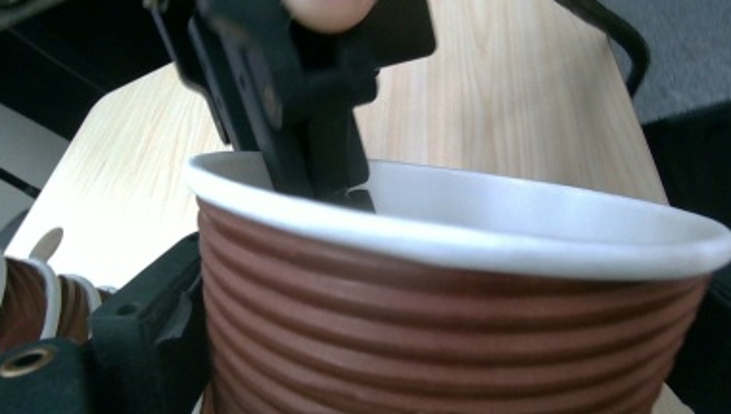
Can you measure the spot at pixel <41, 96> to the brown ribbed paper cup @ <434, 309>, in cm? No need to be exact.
From the spot at pixel <41, 96> to the brown ribbed paper cup @ <434, 309> it is 160 cm.

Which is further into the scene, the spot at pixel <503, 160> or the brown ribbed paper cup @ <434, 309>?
Between the spot at pixel <503, 160> and the brown ribbed paper cup @ <434, 309>, the object deeper in the scene is the spot at pixel <503, 160>.

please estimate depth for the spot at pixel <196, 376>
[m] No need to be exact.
The distance between the lens and the spot at pixel <196, 376> is 0.07 m.

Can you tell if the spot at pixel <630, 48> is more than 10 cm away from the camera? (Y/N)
Y

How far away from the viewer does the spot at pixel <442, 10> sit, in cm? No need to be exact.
The range from the camera to the spot at pixel <442, 10> is 32 cm.

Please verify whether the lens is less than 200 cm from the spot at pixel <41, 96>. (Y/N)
Y

